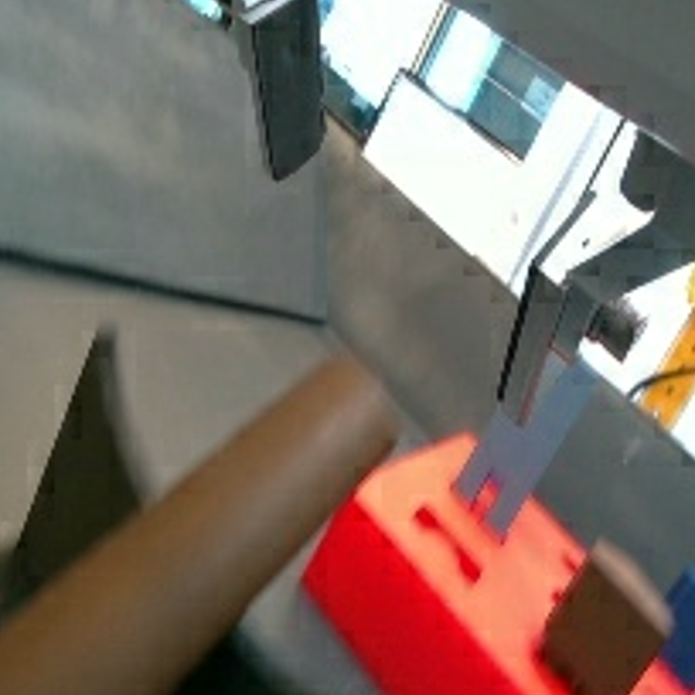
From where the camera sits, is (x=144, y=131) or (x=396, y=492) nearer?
(x=396, y=492)

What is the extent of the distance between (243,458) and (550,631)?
179 mm

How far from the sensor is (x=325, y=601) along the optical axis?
0.270 meters

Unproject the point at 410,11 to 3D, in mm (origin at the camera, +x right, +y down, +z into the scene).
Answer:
(402, -1596, 3359)

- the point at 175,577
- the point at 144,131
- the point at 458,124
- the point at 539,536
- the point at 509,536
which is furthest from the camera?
the point at 458,124

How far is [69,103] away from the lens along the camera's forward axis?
0.365m

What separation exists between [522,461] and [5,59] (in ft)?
1.208

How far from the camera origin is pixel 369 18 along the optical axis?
347.4cm

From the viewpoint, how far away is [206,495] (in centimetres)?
14.0

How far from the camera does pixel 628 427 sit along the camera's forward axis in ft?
1.613

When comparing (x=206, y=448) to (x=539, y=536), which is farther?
(x=539, y=536)

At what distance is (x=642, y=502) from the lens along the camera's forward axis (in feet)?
1.561

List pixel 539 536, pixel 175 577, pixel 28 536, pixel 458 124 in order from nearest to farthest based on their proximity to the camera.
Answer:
1. pixel 175 577
2. pixel 28 536
3. pixel 539 536
4. pixel 458 124

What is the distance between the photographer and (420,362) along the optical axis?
1.886 feet

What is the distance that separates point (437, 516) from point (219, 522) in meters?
0.192

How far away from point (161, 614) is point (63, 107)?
1.065 ft

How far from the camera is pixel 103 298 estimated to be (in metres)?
0.359

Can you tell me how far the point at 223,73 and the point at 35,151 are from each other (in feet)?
0.717

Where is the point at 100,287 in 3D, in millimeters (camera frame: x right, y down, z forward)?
(-167, -30, 367)

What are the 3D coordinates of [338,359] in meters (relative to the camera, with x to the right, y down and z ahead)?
(-0.003, 0.003, 0.178)

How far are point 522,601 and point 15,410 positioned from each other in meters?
0.266

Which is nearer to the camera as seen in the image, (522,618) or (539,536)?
(522,618)

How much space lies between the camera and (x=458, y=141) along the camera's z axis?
2.319m
